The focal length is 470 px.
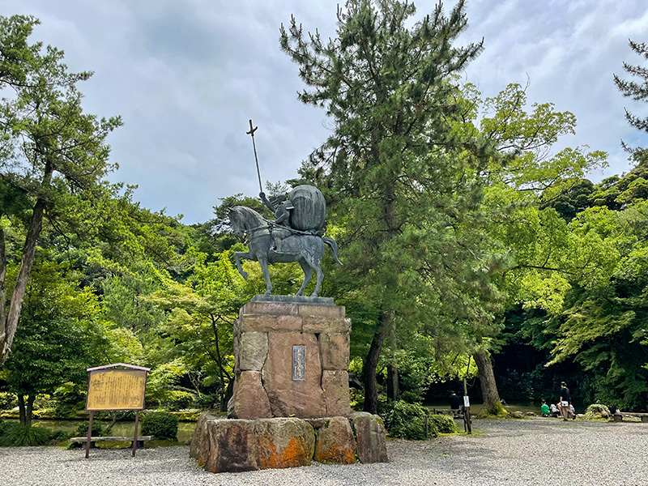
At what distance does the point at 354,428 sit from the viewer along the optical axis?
7293mm

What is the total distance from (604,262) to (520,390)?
15.1 meters

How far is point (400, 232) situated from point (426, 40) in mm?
4494

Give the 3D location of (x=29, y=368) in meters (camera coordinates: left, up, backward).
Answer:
(6.92, -2.94, -11.16)

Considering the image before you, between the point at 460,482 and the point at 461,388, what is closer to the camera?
the point at 460,482

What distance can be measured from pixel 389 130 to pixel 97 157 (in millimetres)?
7187

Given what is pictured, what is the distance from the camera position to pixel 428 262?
10.2m

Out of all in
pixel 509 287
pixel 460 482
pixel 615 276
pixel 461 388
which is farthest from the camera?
pixel 461 388

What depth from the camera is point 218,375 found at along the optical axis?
15.4m

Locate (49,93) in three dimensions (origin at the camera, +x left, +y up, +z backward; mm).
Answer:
(6504, 3545, -11266)

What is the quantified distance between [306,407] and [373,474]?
1457 millimetres

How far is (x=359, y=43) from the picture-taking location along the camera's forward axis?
11.3 metres

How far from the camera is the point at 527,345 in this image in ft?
92.5

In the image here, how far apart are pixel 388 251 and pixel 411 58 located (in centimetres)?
485

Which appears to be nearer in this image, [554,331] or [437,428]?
[437,428]

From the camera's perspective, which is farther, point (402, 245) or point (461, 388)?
point (461, 388)

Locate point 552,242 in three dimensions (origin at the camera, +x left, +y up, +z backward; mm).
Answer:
(-7110, 13, -14758)

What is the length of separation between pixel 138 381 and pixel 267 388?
2.90m

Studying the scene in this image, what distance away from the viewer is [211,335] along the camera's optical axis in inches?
505

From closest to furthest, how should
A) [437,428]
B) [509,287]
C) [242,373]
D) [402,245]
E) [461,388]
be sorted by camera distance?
[242,373], [402,245], [437,428], [509,287], [461,388]

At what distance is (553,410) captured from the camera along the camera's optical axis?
711 inches

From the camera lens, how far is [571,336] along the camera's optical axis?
1972 centimetres

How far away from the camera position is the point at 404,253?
961 cm
